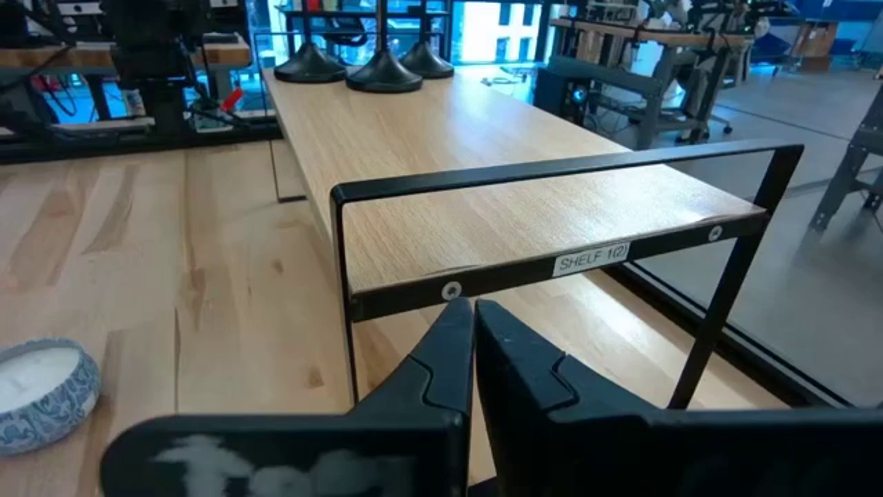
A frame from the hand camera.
Suppose a radar at the camera lens pinged once. Would the echo off the blue-patterned tealight cup arrive after the echo off the placed candlestick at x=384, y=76?
1. yes 2. no

2

After a 90-degree counterclockwise rotation of the image, is the placed candlestick positioned below or above the blue-patterned tealight cup?
1. above 2. below

1

Which side of the placed candlestick, right or left, should a spoon go if it must sit between the placed candlestick and the blue-patterned tealight cup in the picture?
1. left 2. right

1

Would it be accurate to say the blue-patterned tealight cup is farther from the camera than the placed candlestick?
1. yes 2. no

2

Ranking the objects by how close they appear to the image's bottom edge, closest first, does the placed candlestick rank above the blue-patterned tealight cup?
1. no 2. yes

1

